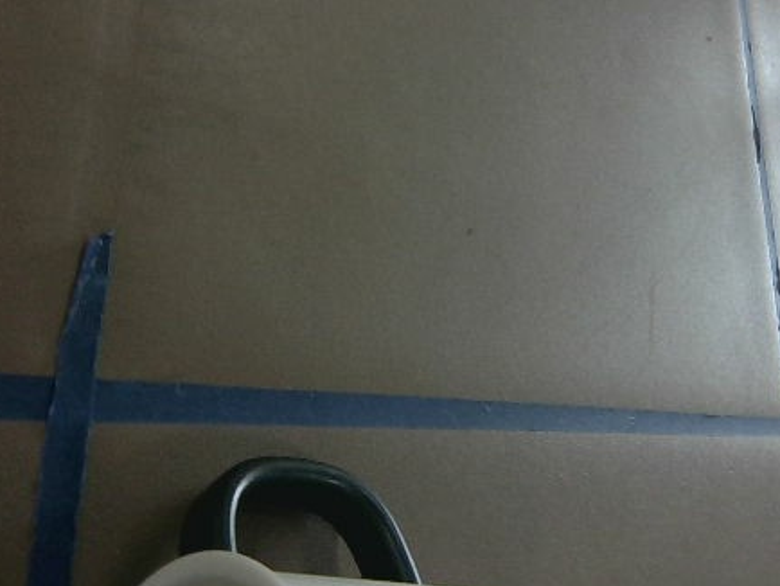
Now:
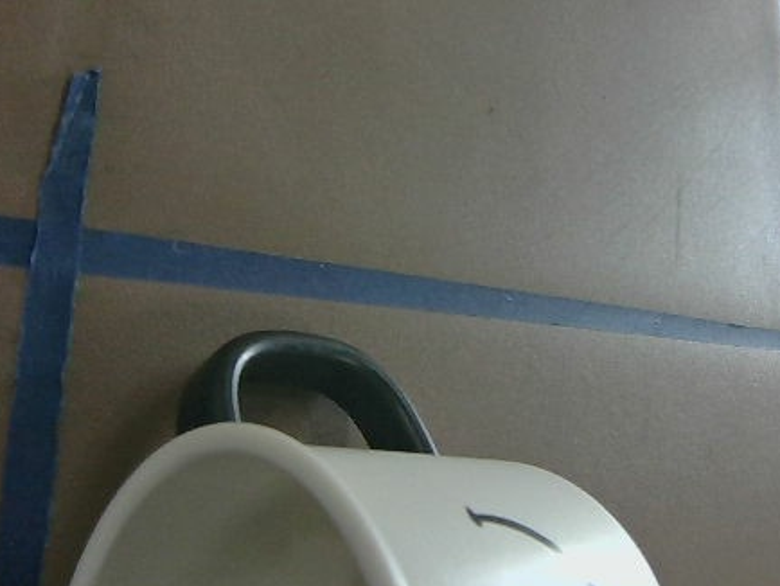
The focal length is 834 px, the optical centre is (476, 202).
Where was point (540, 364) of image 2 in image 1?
[518, 470]
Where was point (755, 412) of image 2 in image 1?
[731, 499]
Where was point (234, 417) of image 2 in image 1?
[230, 543]
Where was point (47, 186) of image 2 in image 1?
[65, 344]
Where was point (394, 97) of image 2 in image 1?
[379, 229]
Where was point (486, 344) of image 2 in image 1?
[466, 455]
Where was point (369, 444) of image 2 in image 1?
[355, 564]
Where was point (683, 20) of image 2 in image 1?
[653, 125]
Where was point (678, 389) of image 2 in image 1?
[653, 483]
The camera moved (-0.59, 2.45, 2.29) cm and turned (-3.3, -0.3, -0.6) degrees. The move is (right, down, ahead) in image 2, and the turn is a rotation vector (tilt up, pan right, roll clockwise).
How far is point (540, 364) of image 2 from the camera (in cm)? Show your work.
Same point in image 1: (518, 470)
Lens distortion: small
Corrected for the turn = (518, 470) rotated by (3.3, 0.3, 0.6) degrees = (519, 418)
Shift in y = 418 - 364 = 54 px
Pixels from centre = 418 - 202 = 216 px
Depth = (focal length × move down - pixels from centre × move ahead) / shift = (834 × 2.45 - 216 × 2.29) / 54 = (2043.3 - 494.64) / 54 = 1548.66 / 54 = 28.7 cm
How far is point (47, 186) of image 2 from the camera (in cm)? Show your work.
Same point in image 1: (65, 344)
Lens distortion: small
Corrected for the turn = (65, 344) rotated by (3.3, 0.3, 0.6) degrees = (72, 290)
Shift in y = 290 - 186 = 104 px
Pixels from centre = 290 - 202 = 88 px
Depth = (focal length × move down - pixels from centre × move ahead) / shift = (834 × 2.45 - 88 × 2.29) / 104 = (2043.3 - 201.52) / 104 = 1841.78 / 104 = 17.7 cm
